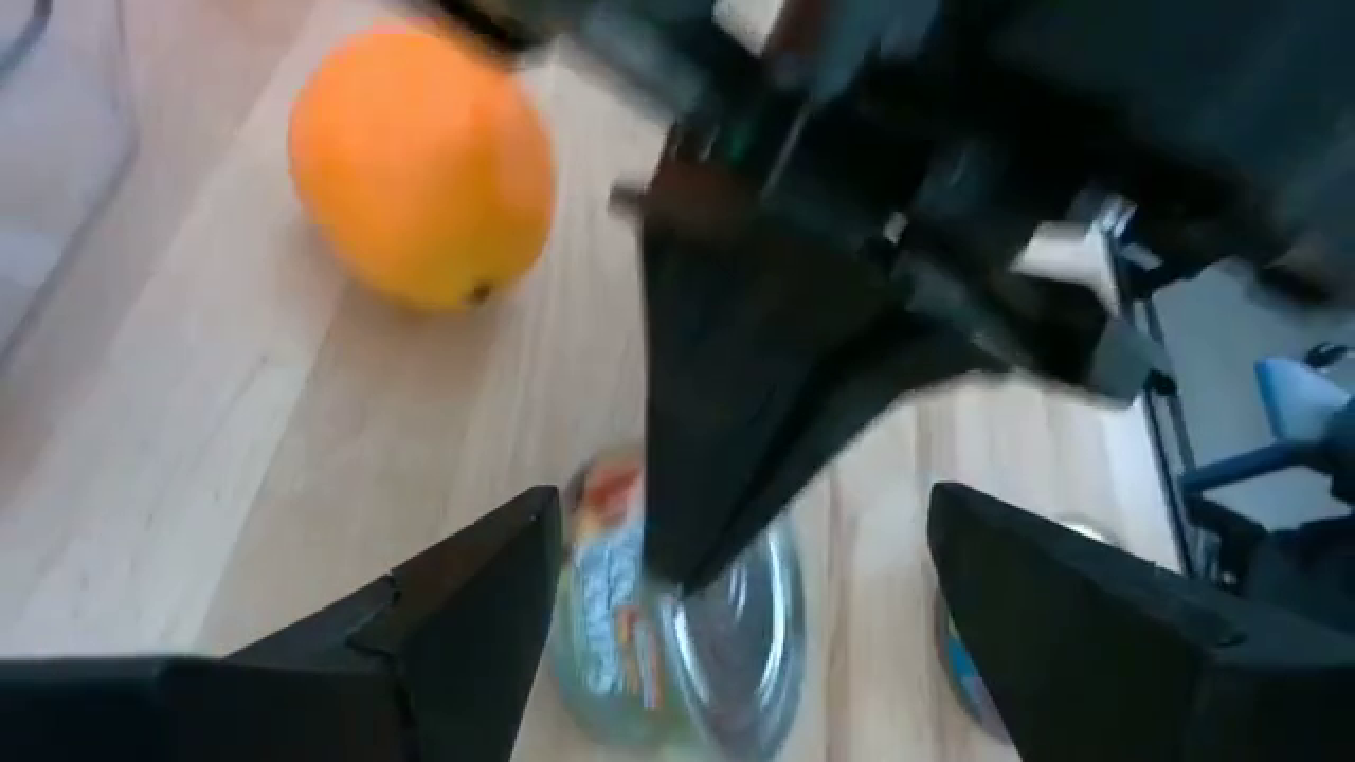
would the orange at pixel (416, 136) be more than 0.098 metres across no
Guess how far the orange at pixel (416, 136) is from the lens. 6.6 inches
